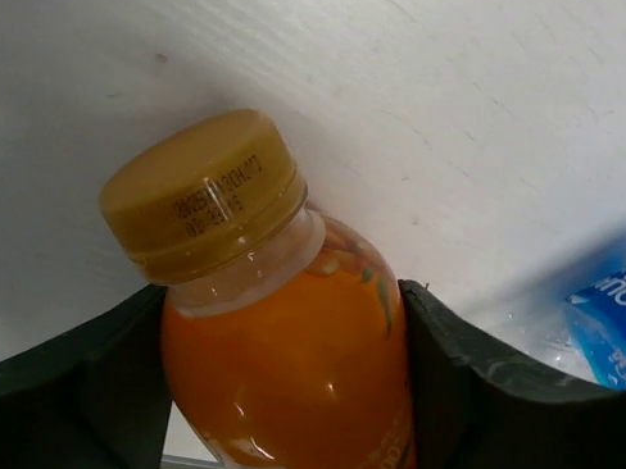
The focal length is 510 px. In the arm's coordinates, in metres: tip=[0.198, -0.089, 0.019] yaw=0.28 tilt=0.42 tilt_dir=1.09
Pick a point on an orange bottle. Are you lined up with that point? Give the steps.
Orange bottle: pixel (284, 318)
Where the gripper would land: (291, 289)
Error right in the image: about -0.010 m
Error up in the image: about 0.026 m (as if seen from straight overhead; perspective puts the point's pixel below the landing spot)
Image right, in the arm's axes = (cos(yaw), sin(yaw)) = (cos(0.28), sin(0.28)) = (0.961, 0.276)
Image up, in the arm's axes = (-sin(yaw), cos(yaw)) = (-0.276, 0.961)
Move = error right * image right + error up * image up = -0.010 * (0.961, 0.276) + 0.026 * (-0.276, 0.961) = (-0.017, 0.022) m
New position = tip + move = (0.198, -0.089) + (-0.017, 0.022) = (0.181, -0.067) m
Length of the move = sqrt((-0.017)^2 + 0.022^2) = 0.028 m
Lined up (within 0.02 m)? 0.028 >= 0.02, so no
